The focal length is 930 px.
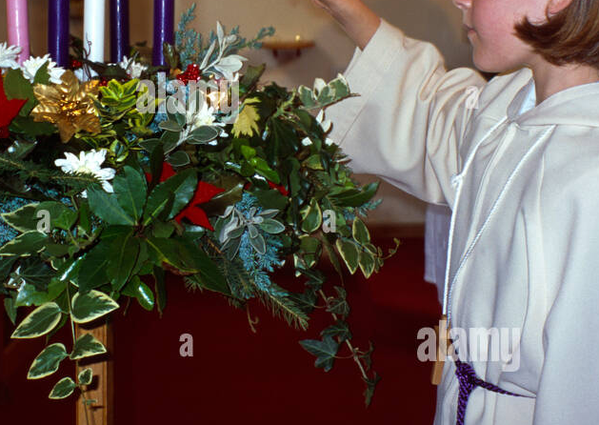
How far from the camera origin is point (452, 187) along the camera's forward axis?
147cm

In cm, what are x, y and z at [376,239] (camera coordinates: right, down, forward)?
(38, 13, 478)

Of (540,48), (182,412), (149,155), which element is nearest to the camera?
(149,155)

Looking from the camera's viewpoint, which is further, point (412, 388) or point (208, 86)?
point (412, 388)

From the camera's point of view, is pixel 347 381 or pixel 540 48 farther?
pixel 347 381

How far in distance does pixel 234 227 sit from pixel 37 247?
7.6 inches

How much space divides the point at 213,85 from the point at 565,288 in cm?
44

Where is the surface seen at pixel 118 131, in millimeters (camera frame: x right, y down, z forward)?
(-179, -79, 906)

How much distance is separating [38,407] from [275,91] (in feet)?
7.13

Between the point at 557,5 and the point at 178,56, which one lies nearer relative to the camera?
the point at 178,56

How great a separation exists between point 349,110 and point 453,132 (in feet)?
0.55

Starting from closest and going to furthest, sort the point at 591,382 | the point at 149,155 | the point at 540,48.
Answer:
the point at 149,155, the point at 591,382, the point at 540,48

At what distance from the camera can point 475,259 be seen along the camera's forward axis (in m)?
1.25

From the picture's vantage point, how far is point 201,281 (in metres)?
0.85

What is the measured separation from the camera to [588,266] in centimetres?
106

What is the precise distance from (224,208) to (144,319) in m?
3.02

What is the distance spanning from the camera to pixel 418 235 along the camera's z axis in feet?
17.5

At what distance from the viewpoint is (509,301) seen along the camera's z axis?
1.16 metres

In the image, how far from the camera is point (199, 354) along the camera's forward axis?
3476 millimetres

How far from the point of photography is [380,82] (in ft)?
4.93

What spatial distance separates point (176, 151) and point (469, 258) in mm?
525

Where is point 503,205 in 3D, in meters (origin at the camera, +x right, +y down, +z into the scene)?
(0.26, -0.01, 1.22)

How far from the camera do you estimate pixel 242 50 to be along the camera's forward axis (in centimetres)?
106
